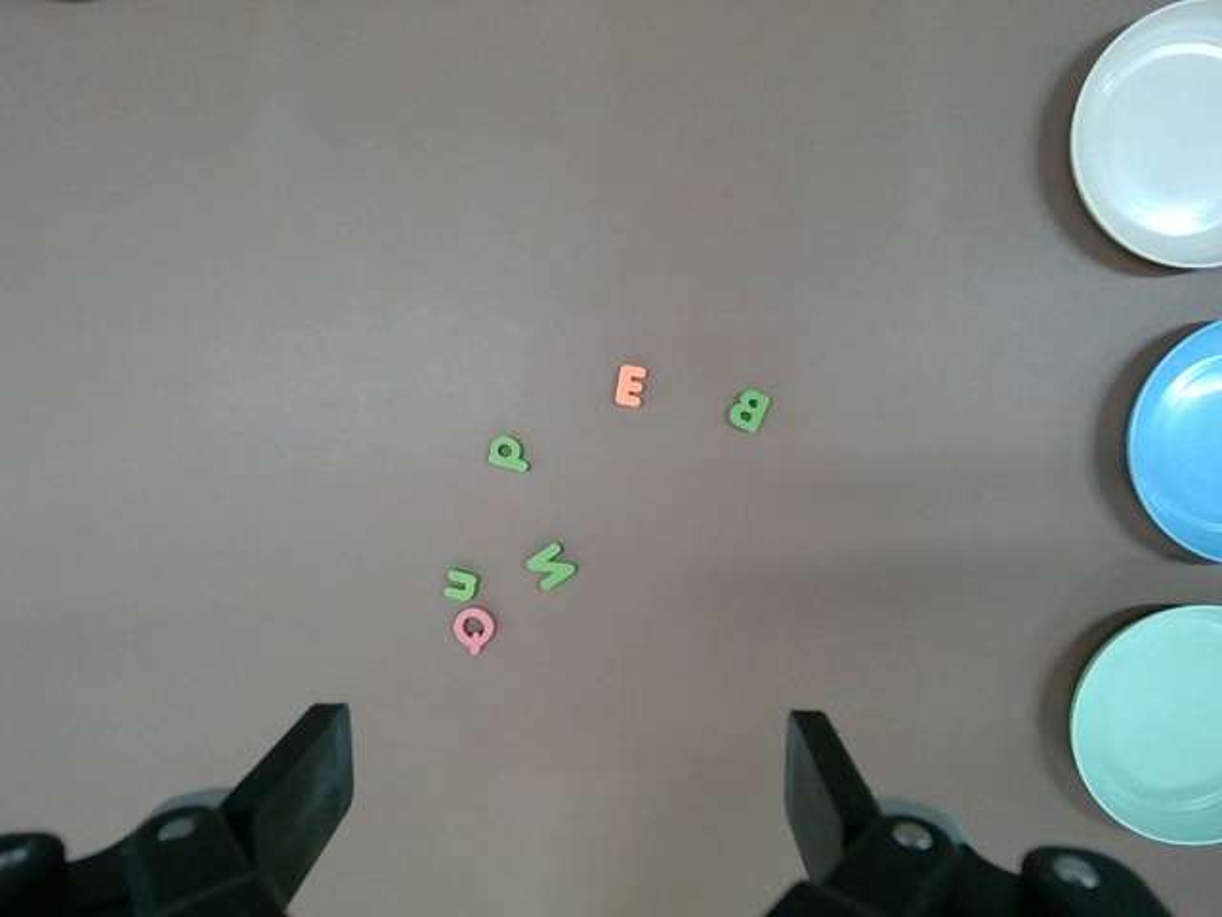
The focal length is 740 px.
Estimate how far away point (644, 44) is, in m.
0.584
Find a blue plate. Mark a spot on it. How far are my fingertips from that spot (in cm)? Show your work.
Where the fingertips would meet: pixel (570, 746), depth ≈ 16.4 cm
Blue plate: pixel (1177, 411), depth ≈ 59.1 cm
Forward = object depth - fingertip depth = 59.1 - 16.4 = 42.7 cm
Right of the fingertips ≈ 46.2 cm
Down from the fingertips ≈ -10.7 cm
Total distance = √(forward² + right² + down²) = √(42.7² + 46.2² + (-10.7)²) = 63.8 cm
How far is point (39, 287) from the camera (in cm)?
60.6
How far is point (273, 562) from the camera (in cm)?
62.0
